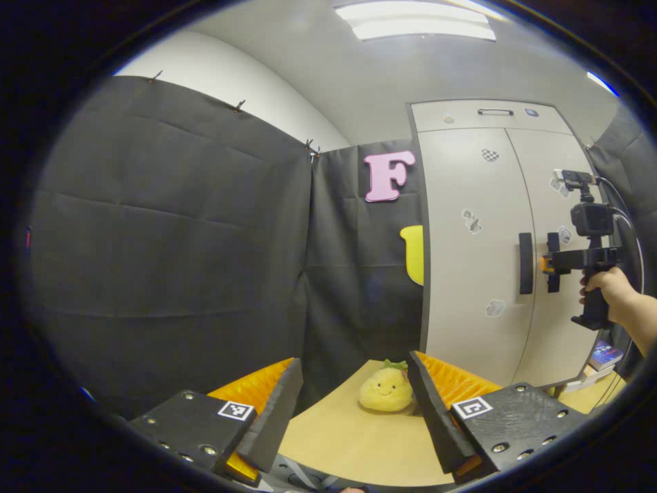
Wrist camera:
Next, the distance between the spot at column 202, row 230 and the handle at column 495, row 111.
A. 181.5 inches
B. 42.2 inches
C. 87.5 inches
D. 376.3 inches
B
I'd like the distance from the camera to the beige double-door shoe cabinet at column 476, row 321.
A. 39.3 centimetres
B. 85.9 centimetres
A
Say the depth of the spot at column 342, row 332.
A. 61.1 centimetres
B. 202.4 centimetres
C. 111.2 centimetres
C
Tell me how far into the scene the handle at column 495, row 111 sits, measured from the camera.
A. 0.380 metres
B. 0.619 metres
A
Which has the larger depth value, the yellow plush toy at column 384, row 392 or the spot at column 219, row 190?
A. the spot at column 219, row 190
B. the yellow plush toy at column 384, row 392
A
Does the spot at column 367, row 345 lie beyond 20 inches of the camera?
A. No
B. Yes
B
